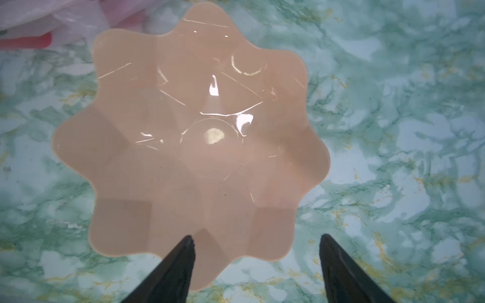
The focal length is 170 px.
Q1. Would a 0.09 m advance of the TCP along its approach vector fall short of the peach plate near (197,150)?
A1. yes

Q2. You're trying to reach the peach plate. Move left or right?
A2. With the gripper as reference, the peach plate sits to the left.

